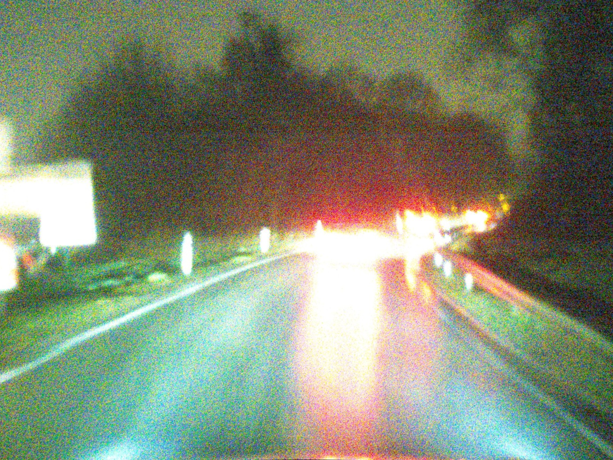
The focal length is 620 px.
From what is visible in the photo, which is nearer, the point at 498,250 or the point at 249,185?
the point at 498,250

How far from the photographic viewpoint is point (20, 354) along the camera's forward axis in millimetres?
7317

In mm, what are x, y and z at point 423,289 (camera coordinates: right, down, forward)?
(2845, 1379, 15082)

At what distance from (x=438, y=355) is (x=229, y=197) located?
2841 cm

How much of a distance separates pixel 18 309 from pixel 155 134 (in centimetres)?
3011

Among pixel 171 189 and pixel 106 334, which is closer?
pixel 106 334

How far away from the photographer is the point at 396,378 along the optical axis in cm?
632

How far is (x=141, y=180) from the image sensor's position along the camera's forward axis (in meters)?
40.7

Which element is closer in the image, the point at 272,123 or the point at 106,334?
the point at 106,334

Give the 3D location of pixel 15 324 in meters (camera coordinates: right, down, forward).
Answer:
(-4.44, 1.38, 9.40)

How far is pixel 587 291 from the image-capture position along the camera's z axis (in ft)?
48.7

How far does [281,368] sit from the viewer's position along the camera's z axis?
21.4 feet

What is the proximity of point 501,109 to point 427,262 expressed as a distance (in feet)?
55.7

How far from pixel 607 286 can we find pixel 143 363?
35.3ft

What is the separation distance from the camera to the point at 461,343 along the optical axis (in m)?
8.43

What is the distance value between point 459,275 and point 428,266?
11.4 feet

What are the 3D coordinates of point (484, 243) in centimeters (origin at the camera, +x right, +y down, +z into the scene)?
(1179, 86, 4125)

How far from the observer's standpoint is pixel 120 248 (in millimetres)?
32494

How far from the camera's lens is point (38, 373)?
6.44m

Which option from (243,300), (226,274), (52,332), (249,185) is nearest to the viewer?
(52,332)

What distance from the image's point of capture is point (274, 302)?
12.0m

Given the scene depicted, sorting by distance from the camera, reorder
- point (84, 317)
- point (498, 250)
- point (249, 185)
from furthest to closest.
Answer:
1. point (249, 185)
2. point (498, 250)
3. point (84, 317)

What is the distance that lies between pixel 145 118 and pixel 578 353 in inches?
1432
